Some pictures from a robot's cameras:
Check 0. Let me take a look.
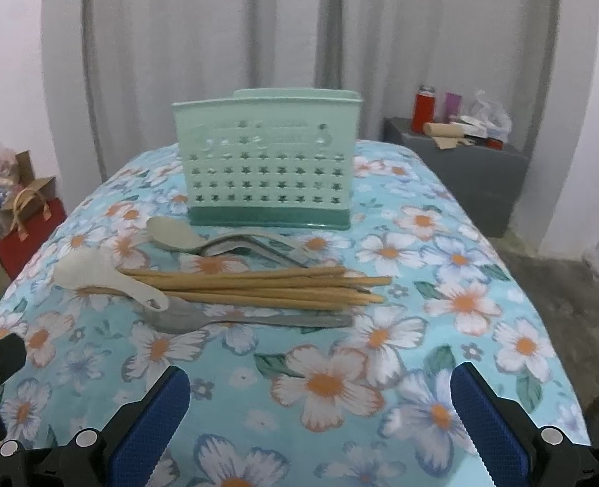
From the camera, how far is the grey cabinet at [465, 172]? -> 101.9 centimeters
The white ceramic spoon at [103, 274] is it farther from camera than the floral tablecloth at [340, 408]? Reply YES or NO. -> YES
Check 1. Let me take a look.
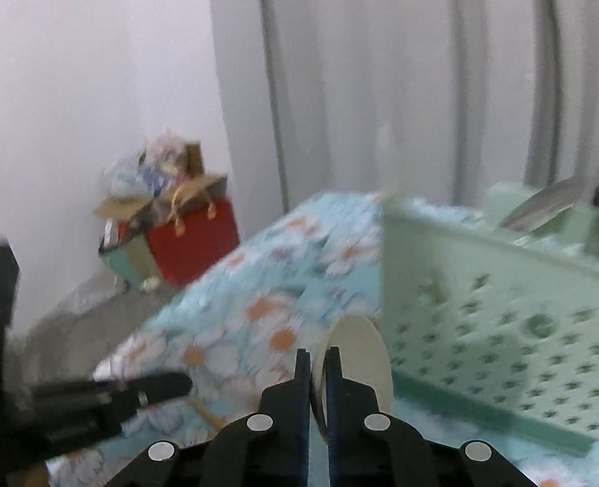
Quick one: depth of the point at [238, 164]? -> 128.8 centimeters
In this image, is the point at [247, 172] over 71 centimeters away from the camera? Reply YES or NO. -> YES
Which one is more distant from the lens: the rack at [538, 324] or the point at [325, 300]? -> The point at [325, 300]
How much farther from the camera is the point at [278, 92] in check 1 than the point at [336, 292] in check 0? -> 107.6 centimeters
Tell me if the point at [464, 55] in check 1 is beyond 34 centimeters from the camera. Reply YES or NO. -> YES
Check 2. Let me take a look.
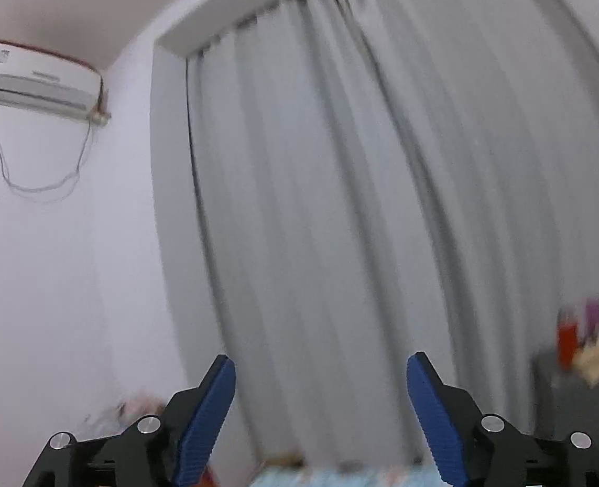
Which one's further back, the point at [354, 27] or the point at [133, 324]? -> The point at [133, 324]
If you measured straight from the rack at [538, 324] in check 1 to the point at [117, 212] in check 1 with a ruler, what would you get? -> 140.3 centimeters
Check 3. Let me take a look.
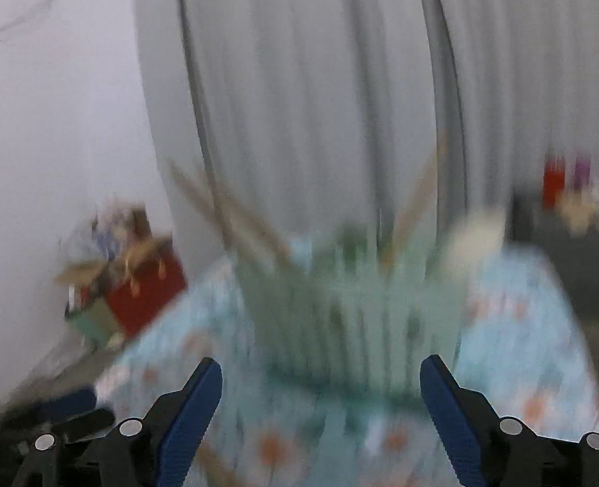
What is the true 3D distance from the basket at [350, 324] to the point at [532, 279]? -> 29.2 centimeters
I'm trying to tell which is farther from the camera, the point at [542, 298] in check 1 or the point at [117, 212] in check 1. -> The point at [117, 212] in check 1
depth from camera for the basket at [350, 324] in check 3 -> 18.2 centimeters
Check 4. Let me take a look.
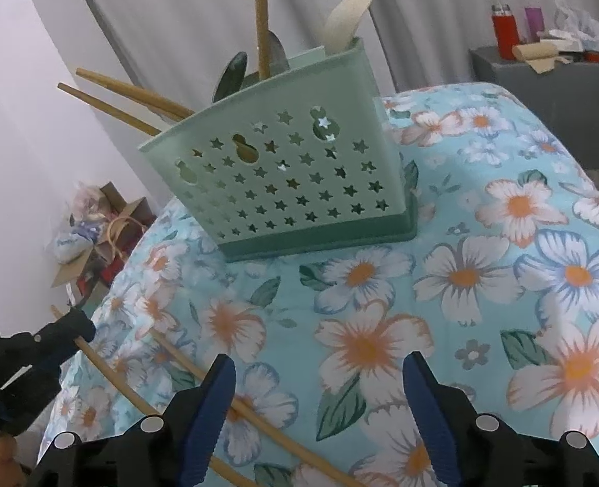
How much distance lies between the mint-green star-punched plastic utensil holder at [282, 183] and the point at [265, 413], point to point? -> 14.3 centimeters
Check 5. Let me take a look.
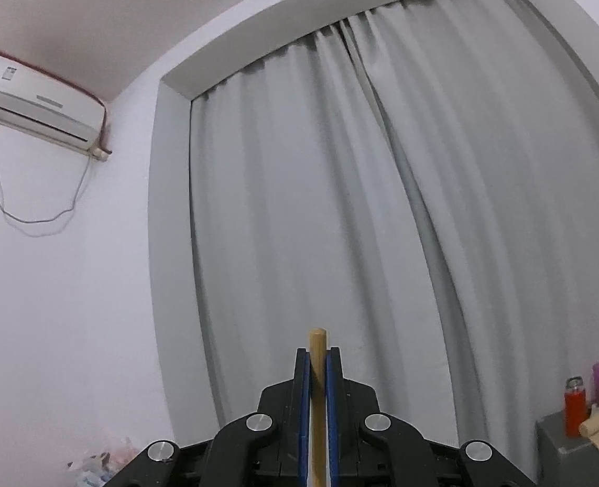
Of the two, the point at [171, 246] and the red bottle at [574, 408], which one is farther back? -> The point at [171, 246]
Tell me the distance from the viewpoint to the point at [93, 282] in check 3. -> 114.4 centimeters
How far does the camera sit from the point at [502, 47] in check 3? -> 73.7 centimeters
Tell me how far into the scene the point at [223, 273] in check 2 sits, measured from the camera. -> 150.0 centimeters
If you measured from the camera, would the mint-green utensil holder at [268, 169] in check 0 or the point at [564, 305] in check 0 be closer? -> The mint-green utensil holder at [268, 169] in check 0
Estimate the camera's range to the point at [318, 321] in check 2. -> 123.3 centimeters
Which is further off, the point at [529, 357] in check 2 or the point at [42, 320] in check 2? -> The point at [42, 320] in check 2
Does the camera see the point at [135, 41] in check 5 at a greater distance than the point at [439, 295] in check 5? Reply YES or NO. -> YES
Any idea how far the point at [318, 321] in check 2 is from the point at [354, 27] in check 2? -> 129.3 centimeters
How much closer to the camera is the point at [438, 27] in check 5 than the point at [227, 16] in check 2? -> 28.6 centimeters
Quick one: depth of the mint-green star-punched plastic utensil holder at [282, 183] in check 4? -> 21.2 centimeters
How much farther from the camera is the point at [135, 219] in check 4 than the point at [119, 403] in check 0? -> 106.6 centimeters
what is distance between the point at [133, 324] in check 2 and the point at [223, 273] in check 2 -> 52.0 centimeters
